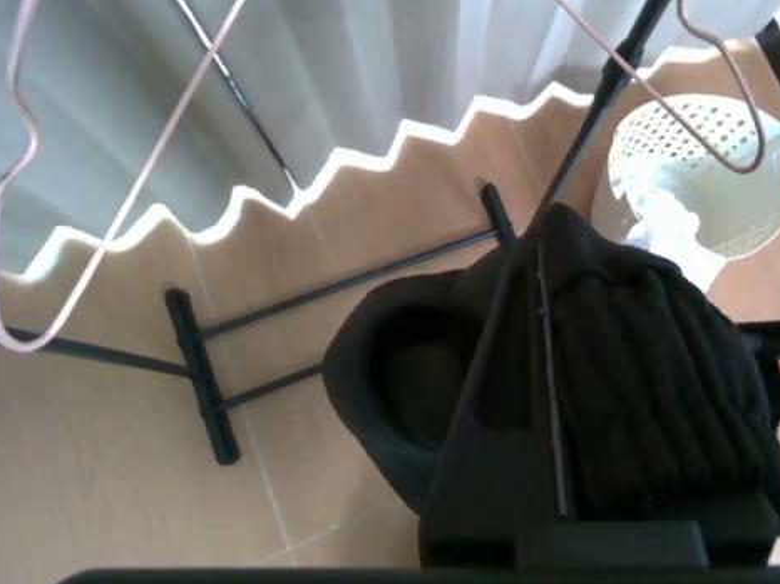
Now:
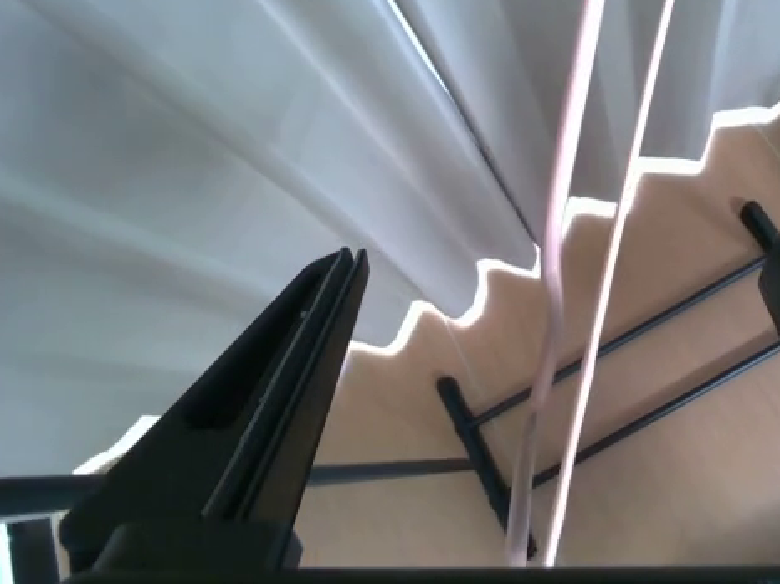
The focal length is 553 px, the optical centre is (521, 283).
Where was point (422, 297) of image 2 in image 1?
[160, 201]
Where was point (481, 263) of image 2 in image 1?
[237, 189]
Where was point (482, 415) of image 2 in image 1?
[209, 330]
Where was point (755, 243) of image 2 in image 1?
[487, 219]
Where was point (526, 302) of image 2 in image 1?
[276, 236]
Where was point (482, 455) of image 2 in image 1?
[201, 367]
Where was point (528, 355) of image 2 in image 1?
[266, 280]
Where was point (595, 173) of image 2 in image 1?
[352, 124]
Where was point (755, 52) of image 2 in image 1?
[508, 59]
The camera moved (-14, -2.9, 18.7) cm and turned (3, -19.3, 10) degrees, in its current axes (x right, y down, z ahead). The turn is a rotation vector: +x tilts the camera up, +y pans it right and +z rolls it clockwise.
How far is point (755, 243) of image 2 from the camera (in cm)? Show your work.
Same point in image 1: (487, 219)
Lens distortion: small
Without the rotation = (487, 219) rotated by (-3, 19.3, -10) degrees = (667, 237)
Disparity in x = 667 − 755 = -88 px
Pixels from centre = 667 − 521 = 146 px
Depth = (focal length × move right − pixels from centre × move ahead) / disparity = (553 × (-14) − 146 × 18.7) / (-88) = (-7742 − 2730.2) / (-88) = -10472.2 / (-88) = 119.0 cm
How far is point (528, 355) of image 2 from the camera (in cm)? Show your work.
Same point in image 1: (266, 280)
Lens distortion: small
Without the rotation = (266, 280) rotated by (-3, 19.3, -10) degrees = (472, 333)
Disparity in x = 472 − 528 = -56 px
Pixels from centre = 472 − 521 = -49 px
Depth = (focal length × move right − pixels from centre × move ahead) / disparity = (553 × (-14) − (-49) × 18.7) / (-56) = (-7742 − (-916.3)) / (-56) = -6825.7 / (-56) = 121.9 cm
